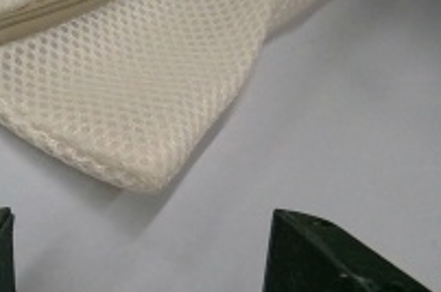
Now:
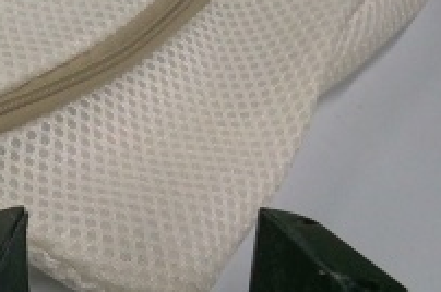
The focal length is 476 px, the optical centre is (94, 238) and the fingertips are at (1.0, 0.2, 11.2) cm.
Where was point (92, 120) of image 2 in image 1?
[82, 38]
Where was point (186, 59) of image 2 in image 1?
out of view
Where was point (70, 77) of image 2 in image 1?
[62, 1]
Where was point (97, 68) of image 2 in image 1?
out of view
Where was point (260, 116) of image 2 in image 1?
[224, 37]
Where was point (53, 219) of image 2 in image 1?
[52, 108]
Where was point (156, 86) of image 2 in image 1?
[135, 14]
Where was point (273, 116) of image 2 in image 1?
[235, 36]
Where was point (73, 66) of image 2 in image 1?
out of view
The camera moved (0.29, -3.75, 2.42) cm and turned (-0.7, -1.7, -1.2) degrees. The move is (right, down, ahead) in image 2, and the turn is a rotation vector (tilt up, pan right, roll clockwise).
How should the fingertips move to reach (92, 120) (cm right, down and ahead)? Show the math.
Match in image 1: (82, 38)
Lens distortion: small
With the camera's turn undone = (82, 38) rotated by (0.7, 1.7, 1.2) degrees = (100, 31)
Parallax in y = 31 - 120 = -89 px
Pixels from centre = 31 - 238 = -207 px
Depth = (focal length * move down - pixels from centre * move ahead) / parallax = (476 * (-3.75) - (-207) * 2.42) / (-89) = (-1785 - (-500.94)) / (-89) = -1284.06 / (-89) = 14.4 cm
Right of the camera = (x - centre x) * depth / focal length = (92 - 94) * 14.4 / 476 = -0.1 cm
Down from the camera = (y - centre y) * depth / focal length = (120 - 238) * 14.4 / 476 = -3.6 cm
From the fingertips = (right, down, depth) - fingertips = (-0.1, -3.6, 14.4) - (1.0, 0.2, 11.2) = (-1.1, -3.8, 3.2) cm
Between the fingers? no
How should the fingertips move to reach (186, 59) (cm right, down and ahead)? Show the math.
Match in image 1: out of view, so can't triangulate
Estimated depth ~ 16.3 cm
Right of the camera = (x - centre x) * depth / focal length = (186 - 94) * 16.3 / 476 = 3.2 cm
Down from the camera = (y - centre y) * depth / focal length = (59 - 238) * 16.3 / 476 = -6.1 cm
From the fingertips = (right, down, depth) - fingertips = (3.2, -6.1, 16.3) - (1.0, 0.2, 11.2) = (2.2, -6.3, 5.1) cm
Between the fingers? no
